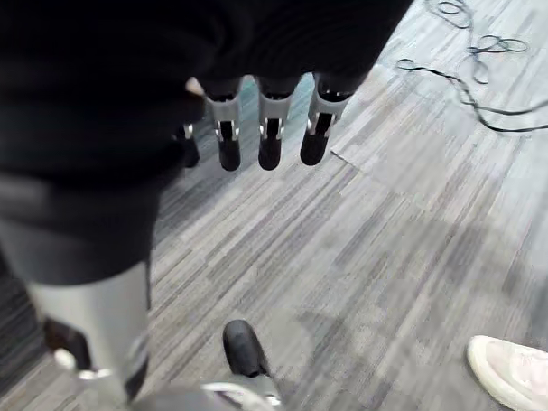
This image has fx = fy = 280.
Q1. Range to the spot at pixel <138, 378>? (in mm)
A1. about 117 mm

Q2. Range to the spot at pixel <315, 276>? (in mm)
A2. about 582 mm

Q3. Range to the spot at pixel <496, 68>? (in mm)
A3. about 964 mm

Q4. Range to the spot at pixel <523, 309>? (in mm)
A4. about 565 mm

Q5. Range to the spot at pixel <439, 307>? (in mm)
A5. about 561 mm

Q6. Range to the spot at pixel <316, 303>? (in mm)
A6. about 555 mm

